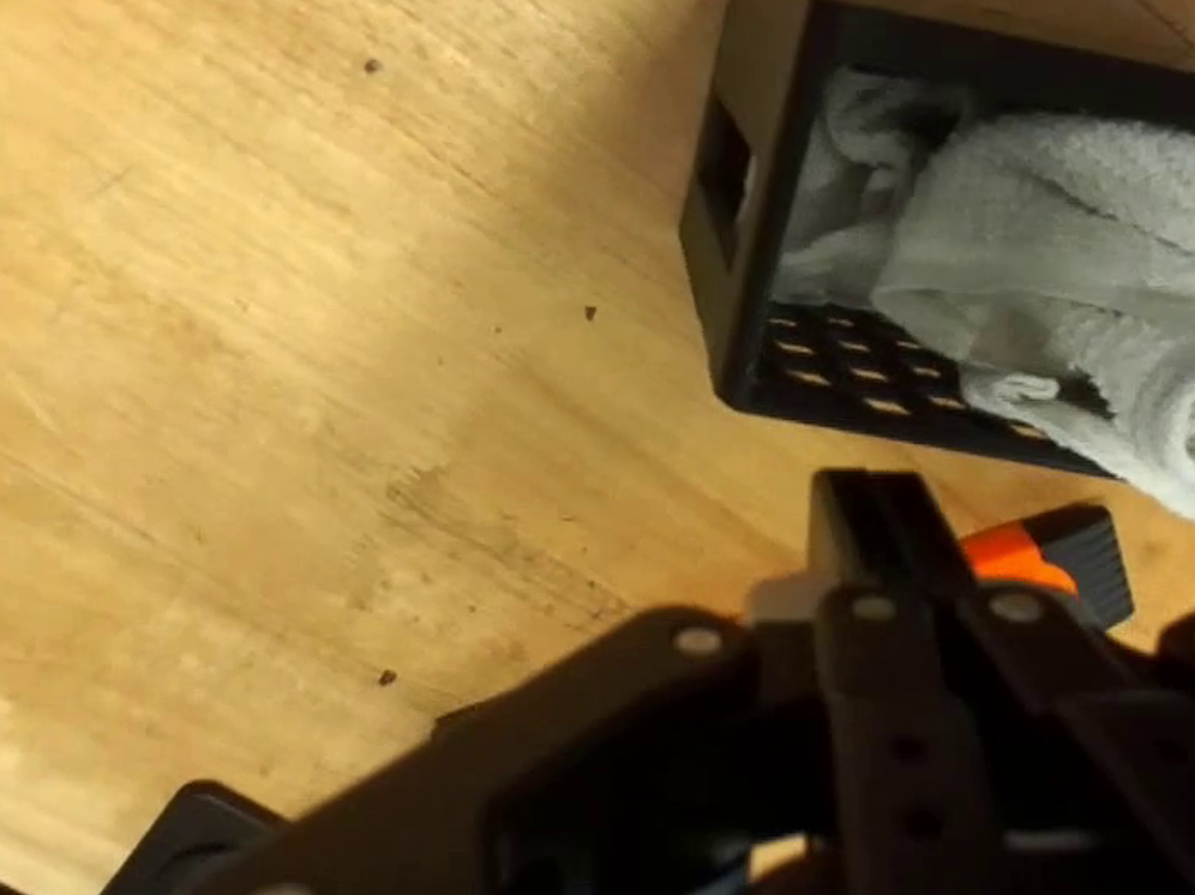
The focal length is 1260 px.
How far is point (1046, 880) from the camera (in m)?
0.09
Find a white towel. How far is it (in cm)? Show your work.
Location: (1092, 266)
Opposite edges: (1090, 457), (1164, 129)
Size in the image = sqrt((1164 - 1090)^2 + (457 - 129)^2) = 336 px
Real size ≈ 6.1 cm
Depth = focal length * real size / size in the image = 1260 * 6.1 / 336 = 22.9 cm
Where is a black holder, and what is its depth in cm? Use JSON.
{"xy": [811, 364], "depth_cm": 26.7}
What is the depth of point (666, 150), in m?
0.36
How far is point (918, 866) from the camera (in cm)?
8.3
